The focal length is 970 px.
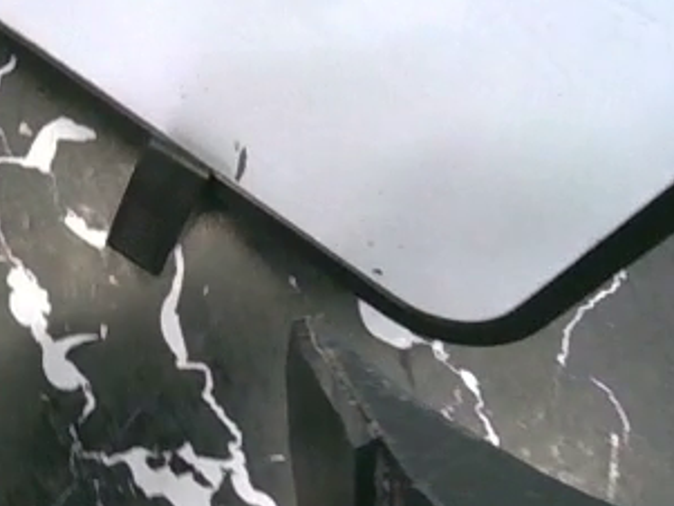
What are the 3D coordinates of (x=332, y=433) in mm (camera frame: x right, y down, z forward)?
(-1, 19, 102)

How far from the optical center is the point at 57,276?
202 mm

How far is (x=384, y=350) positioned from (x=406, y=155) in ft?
0.219

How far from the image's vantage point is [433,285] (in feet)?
0.576

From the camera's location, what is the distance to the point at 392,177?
16.2cm

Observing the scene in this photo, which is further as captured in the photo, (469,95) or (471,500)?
(469,95)

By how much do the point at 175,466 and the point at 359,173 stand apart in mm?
81

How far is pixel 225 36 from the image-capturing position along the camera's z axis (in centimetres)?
15.6

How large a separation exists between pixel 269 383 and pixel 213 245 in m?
0.032

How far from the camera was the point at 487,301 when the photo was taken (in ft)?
0.568

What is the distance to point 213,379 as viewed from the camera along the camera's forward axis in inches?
8.16

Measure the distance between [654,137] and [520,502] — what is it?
7.3cm

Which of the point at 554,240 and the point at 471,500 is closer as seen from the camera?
the point at 471,500

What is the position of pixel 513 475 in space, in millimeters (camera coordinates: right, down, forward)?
(15, 20, 91)

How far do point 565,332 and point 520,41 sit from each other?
9.8cm

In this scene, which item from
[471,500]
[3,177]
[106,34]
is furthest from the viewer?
[3,177]

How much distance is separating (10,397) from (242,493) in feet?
0.176

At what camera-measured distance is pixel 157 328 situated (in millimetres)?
206

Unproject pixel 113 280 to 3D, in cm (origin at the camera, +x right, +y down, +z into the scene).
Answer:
(-4.8, 0.6, 20.4)

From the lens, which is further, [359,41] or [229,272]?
[229,272]

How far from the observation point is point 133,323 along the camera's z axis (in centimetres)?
20.5

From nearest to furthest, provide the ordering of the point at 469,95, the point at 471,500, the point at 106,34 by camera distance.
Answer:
the point at 471,500 < the point at 469,95 < the point at 106,34

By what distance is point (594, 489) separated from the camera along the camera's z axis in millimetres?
220
